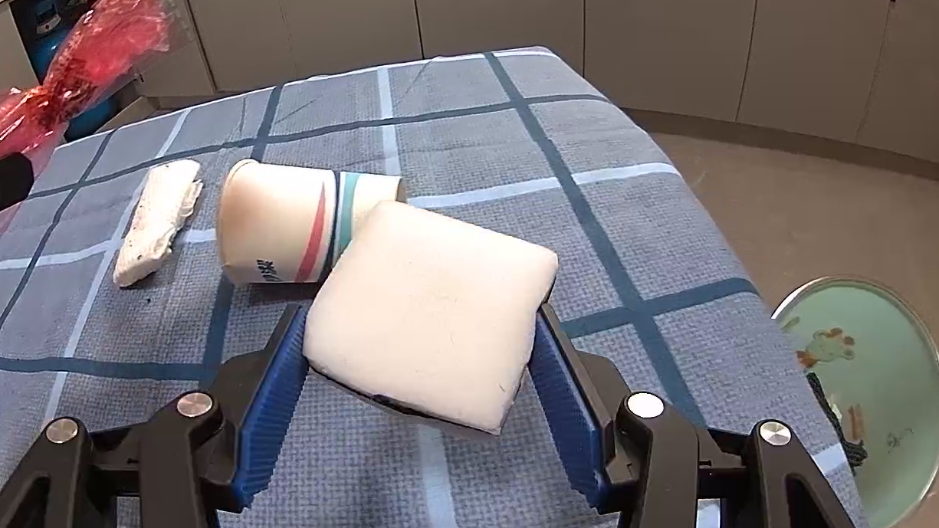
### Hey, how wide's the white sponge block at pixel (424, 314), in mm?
55 millimeters or so.

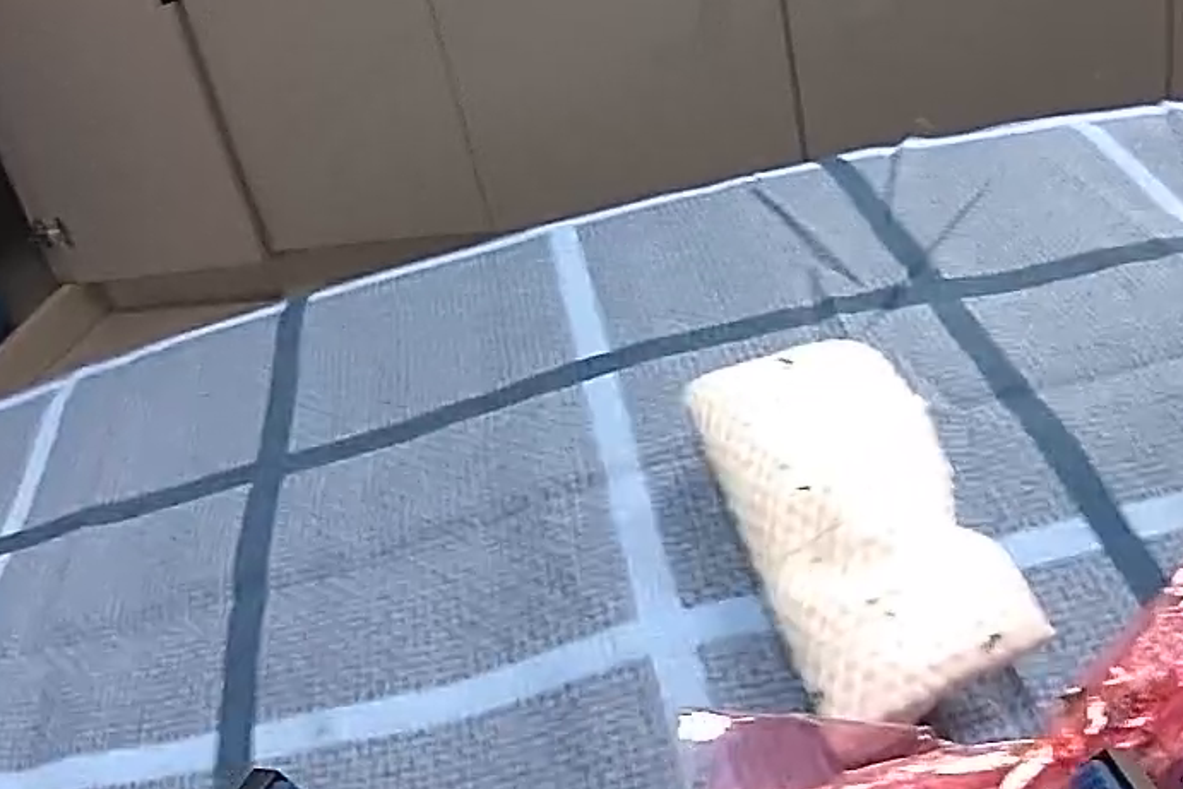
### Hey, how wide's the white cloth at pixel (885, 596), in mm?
46 millimeters or so.

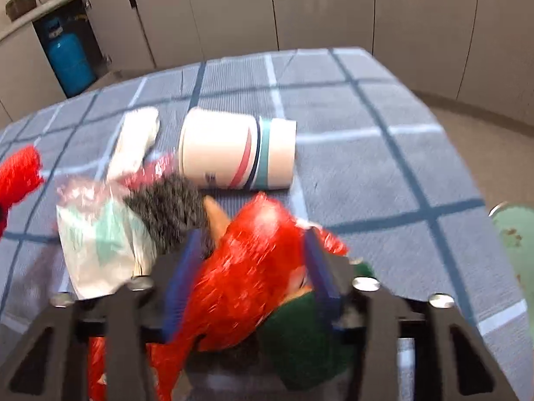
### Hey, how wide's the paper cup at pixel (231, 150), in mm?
59 millimeters or so.

